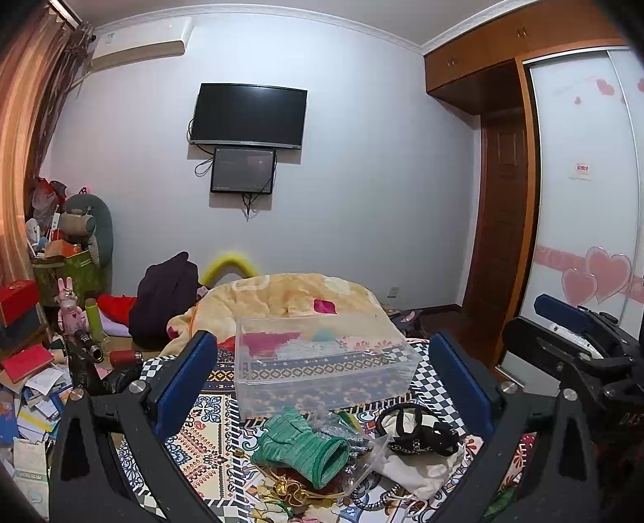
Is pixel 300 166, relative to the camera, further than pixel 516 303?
Yes

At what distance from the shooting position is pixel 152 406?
59mm

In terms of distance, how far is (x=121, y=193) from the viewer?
4.217ft

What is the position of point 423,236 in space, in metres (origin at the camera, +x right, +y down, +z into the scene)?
(0.873, -0.218, 2.057)

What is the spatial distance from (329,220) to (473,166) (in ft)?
5.341

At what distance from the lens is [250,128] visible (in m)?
1.405

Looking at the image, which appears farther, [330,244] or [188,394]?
[330,244]

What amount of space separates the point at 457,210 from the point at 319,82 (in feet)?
5.394

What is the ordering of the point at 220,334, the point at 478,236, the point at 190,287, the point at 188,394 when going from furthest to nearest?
the point at 478,236, the point at 190,287, the point at 220,334, the point at 188,394

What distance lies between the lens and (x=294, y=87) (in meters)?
1.471

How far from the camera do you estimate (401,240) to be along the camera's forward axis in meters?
1.996

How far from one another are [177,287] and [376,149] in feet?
5.310

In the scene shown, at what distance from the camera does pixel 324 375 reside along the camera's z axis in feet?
0.949

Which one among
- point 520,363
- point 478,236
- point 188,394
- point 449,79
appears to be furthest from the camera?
point 478,236

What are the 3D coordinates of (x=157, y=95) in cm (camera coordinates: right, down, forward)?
(-113.5, -114.0, 119.4)

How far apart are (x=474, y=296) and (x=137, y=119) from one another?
318.7cm

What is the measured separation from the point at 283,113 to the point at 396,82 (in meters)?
1.033

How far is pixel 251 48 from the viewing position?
1295 mm

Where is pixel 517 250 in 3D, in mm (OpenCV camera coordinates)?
(1608, -85, 1649)

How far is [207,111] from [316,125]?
749 mm

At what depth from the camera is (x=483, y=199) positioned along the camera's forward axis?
79.98 inches

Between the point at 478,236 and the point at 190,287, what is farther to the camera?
the point at 478,236

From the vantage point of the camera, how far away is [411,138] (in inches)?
71.54
